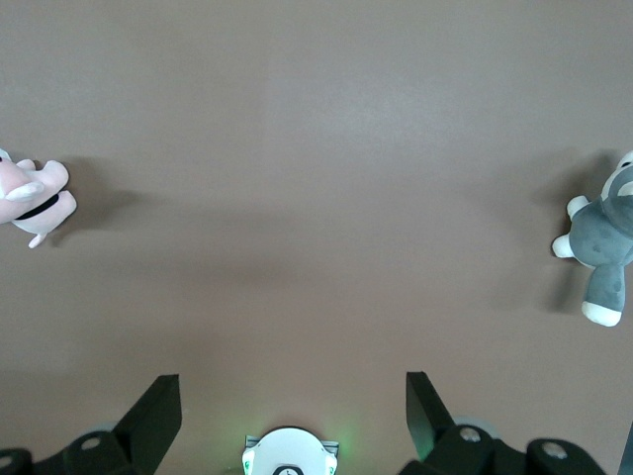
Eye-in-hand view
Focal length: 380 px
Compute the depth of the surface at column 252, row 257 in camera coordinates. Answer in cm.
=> It's 67.3 cm away.
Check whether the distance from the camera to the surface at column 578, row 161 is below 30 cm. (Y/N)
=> N
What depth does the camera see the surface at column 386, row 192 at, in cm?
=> I'd say 65.0 cm.
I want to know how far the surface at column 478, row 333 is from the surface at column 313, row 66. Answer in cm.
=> I get 55.5 cm.
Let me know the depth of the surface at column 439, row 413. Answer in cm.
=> 11.6 cm.
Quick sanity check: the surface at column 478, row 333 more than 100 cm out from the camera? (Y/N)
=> N
